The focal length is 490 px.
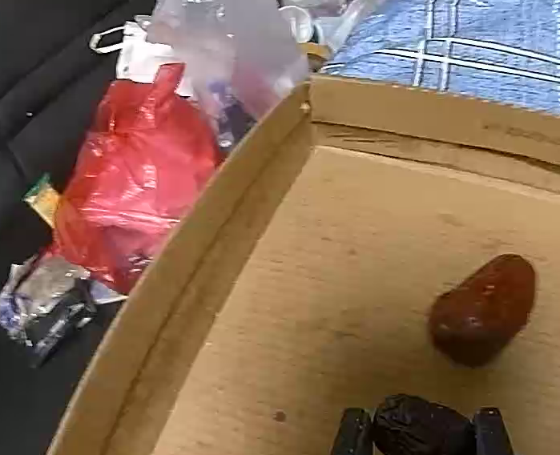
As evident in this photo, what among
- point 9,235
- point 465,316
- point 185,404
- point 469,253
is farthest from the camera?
point 9,235

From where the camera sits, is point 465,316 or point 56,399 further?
point 56,399

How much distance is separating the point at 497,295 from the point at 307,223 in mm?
87

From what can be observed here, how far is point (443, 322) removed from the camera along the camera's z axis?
14.0 cm

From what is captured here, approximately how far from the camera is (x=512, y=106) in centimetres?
18.9

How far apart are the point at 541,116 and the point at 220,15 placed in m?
0.509

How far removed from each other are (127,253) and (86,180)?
0.105 metres

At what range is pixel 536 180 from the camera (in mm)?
197

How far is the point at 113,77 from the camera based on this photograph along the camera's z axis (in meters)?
0.867

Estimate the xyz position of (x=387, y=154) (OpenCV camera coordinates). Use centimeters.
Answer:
(4.9, -3.5, 22.6)

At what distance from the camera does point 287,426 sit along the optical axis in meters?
0.145

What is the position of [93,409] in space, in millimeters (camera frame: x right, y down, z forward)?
(-58, 50, 131)

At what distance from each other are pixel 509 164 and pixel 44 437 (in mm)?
639

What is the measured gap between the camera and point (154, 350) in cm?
15.4

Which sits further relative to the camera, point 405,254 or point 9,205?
point 9,205

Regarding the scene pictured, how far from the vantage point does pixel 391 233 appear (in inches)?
7.57

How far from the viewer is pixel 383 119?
21.5 centimetres

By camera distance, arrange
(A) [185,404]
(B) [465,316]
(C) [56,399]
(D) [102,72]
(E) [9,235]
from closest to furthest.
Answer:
(B) [465,316]
(A) [185,404]
(C) [56,399]
(E) [9,235]
(D) [102,72]

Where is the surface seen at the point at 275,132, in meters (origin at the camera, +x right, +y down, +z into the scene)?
(-0.003, -0.039, 0.202)

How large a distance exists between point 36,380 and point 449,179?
645 millimetres

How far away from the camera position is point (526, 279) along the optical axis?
0.145 m

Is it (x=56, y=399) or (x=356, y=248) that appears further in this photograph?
(x=56, y=399)

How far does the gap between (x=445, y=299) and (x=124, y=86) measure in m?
0.527
